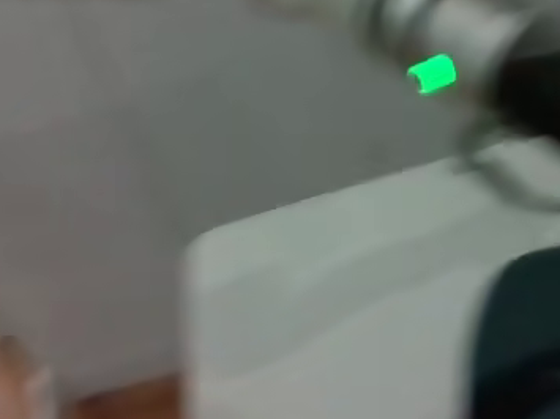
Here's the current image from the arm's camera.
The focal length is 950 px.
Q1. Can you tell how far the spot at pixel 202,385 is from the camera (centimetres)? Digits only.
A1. 60.2

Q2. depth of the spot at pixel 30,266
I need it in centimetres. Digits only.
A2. 141.0

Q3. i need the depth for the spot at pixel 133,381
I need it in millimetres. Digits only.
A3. 1589

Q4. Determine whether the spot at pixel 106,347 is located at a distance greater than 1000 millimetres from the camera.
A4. yes

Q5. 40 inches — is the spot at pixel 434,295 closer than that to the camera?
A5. yes

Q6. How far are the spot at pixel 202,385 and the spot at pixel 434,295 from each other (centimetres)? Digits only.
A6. 15.6

